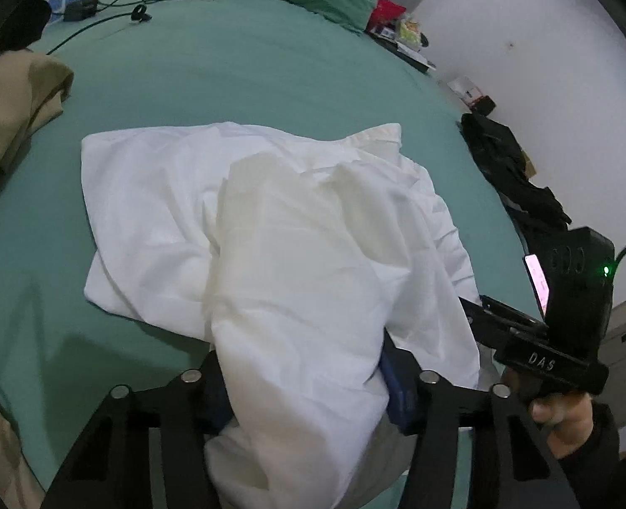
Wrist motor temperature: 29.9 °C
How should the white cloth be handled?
Grip gently, avoid snagging it.
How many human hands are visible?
One hand is visible.
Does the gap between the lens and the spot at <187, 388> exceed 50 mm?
Yep
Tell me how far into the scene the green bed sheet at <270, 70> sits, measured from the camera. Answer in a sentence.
In this image, the depth of the green bed sheet at <270, 70> is roughly 234 mm.
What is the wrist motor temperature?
29.9 °C
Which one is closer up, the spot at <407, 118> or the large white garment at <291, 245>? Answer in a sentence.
In this photo, of the spot at <407, 118> and the large white garment at <291, 245>, the one closer to the camera is the large white garment at <291, 245>.
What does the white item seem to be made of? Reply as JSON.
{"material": "fabric"}
